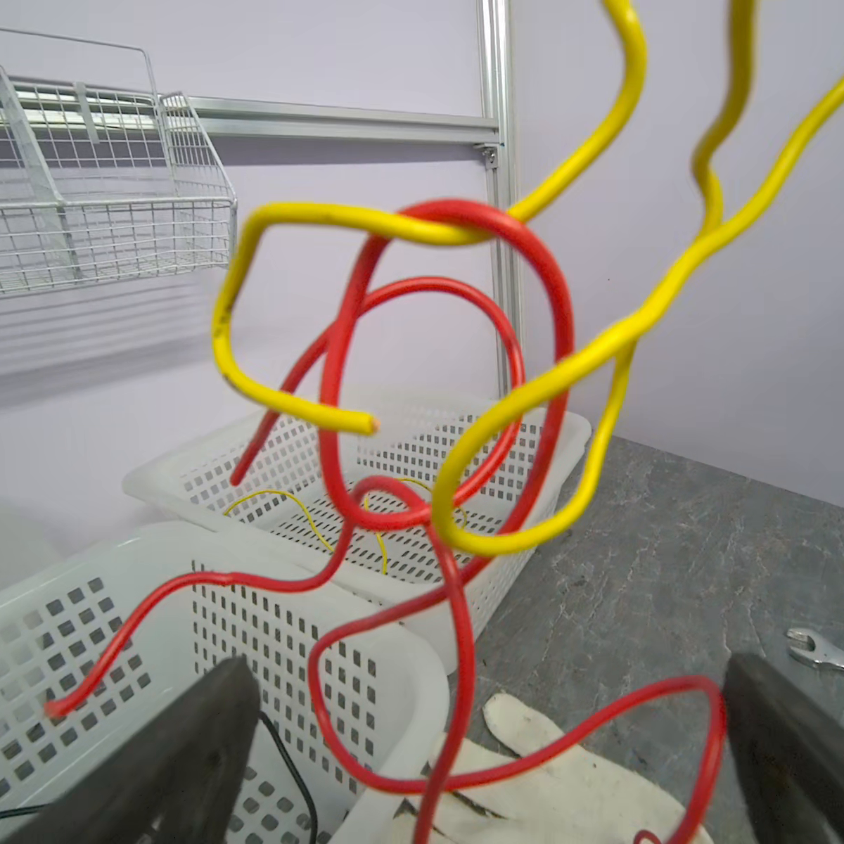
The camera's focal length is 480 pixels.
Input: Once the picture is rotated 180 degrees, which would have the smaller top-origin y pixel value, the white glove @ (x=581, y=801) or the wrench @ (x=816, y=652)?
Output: The white glove
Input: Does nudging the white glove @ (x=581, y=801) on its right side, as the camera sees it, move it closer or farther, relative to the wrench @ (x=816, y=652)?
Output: Farther
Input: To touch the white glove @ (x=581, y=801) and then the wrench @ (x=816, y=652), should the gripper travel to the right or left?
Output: Right
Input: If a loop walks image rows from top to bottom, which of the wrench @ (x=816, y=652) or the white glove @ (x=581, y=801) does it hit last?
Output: The white glove
